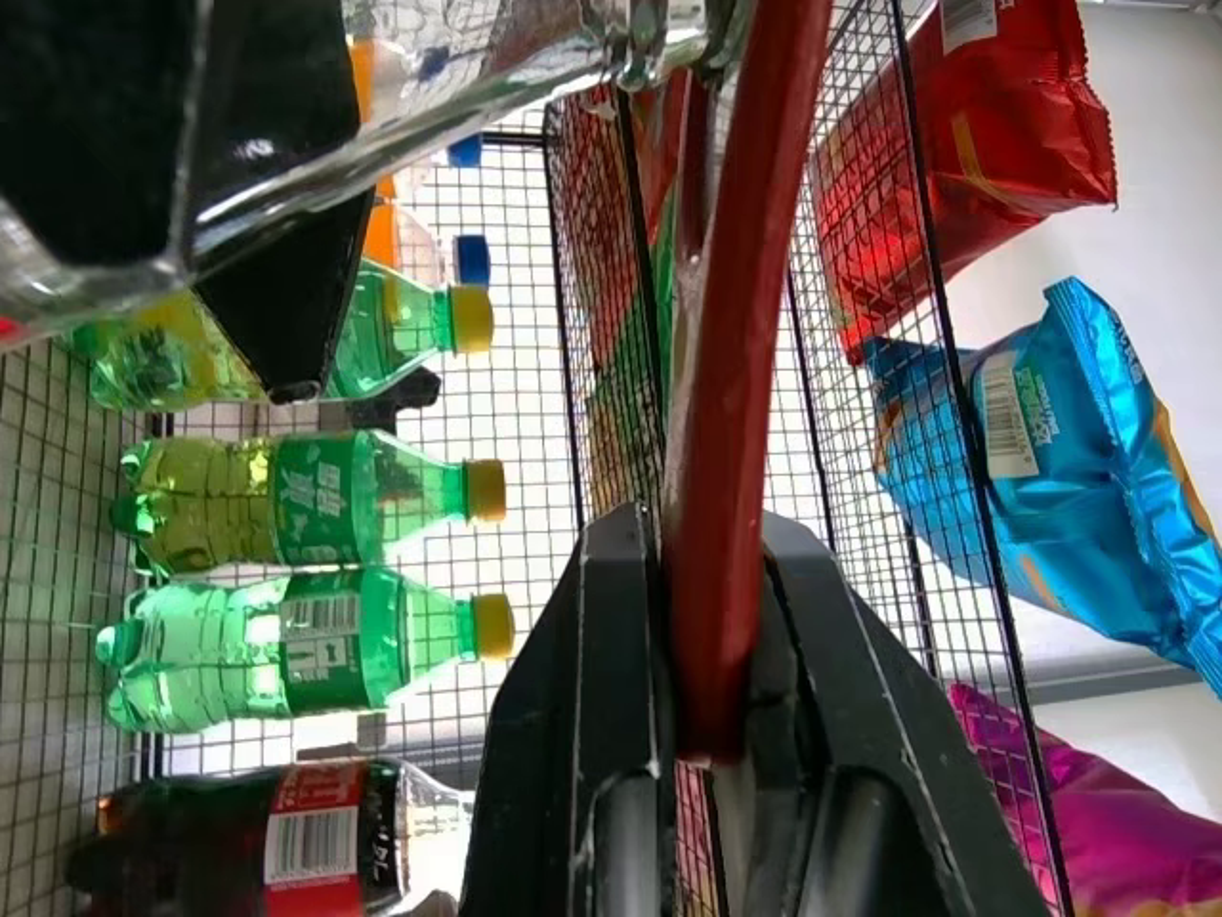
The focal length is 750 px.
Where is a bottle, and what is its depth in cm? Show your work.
Location: (308, 497)
Edge pixels: (111, 509), (505, 489)
Apparent span = sqrt((505 - 111)^2 + (509 - 489)^2) = 395 px
Real span: about 16.3 cm
Depth = focal length * real span / apparent span = 750 * 16.3 / 395 = 30.9 cm
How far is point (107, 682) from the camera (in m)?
0.29
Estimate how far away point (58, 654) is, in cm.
26.2
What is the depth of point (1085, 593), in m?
0.27
